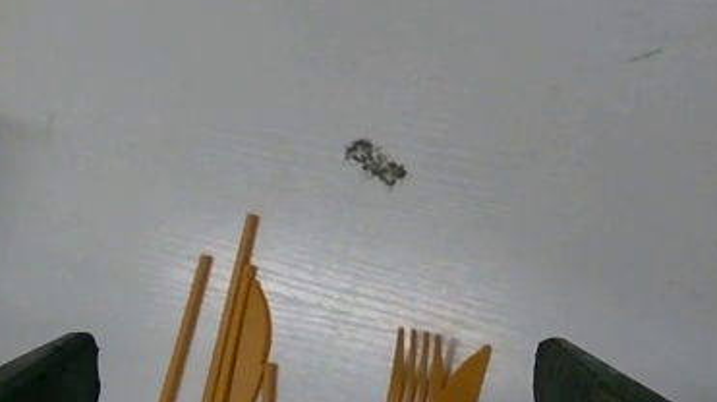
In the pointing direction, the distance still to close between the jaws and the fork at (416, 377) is 3.1 in.
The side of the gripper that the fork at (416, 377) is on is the right.
